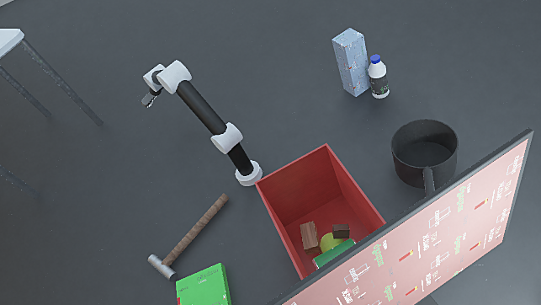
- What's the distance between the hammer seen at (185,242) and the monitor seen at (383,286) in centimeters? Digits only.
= 70.7
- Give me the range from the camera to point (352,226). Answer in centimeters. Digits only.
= 101.1
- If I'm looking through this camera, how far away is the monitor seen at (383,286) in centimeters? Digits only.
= 57.3
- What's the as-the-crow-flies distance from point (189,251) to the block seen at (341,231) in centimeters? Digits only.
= 47.3
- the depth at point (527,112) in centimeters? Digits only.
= 105.3
